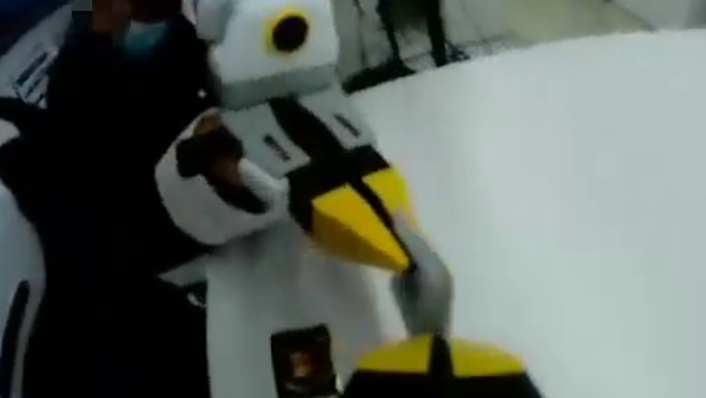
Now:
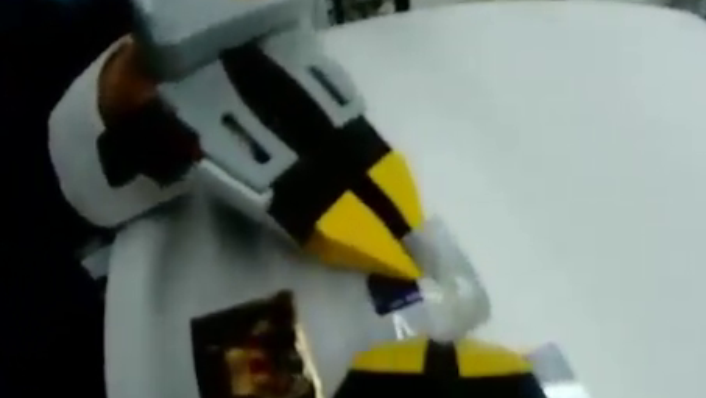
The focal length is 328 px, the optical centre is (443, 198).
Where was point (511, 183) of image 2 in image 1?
[468, 264]
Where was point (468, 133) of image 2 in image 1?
[449, 219]
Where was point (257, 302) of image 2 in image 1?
[310, 328]
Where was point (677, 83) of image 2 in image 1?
[663, 147]
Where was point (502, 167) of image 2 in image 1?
[465, 251]
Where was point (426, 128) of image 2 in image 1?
[421, 213]
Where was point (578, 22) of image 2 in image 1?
[584, 74]
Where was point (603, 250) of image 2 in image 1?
[519, 319]
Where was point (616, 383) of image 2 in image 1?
out of view
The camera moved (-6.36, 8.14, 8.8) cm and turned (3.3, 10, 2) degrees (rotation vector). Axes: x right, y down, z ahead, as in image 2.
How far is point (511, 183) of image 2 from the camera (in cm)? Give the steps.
Match in image 1: (468, 264)
Lens distortion: small
Corrected for the turn = (468, 264) rotated by (-3.3, -10, -2) degrees = (413, 284)
Shift in y = 284 - 183 = 101 px
Pixels from centre = 284 - 198 = 86 px
Depth = (focal length * move down - pixels from centre * move ahead) / shift = (328 * 8.14 - 86 * 8.8) / 101 = (2669.92 - 756.8) / 101 = 1913.12 / 101 = 18.9 cm
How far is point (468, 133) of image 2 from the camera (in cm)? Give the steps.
Match in image 1: (449, 219)
Lens distortion: small
Corrected for the turn = (449, 219) rotated by (-3.3, -10, -2) degrees = (392, 239)
Shift in y = 239 - 133 = 106 px
Pixels from centre = 239 - 198 = 41 px
Depth = (focal length * move down - pixels from centre * move ahead) / shift = (328 * 8.14 - 41 * 8.8) / 106 = (2669.92 - 360.8) / 106 = 2309.12 / 106 = 21.8 cm
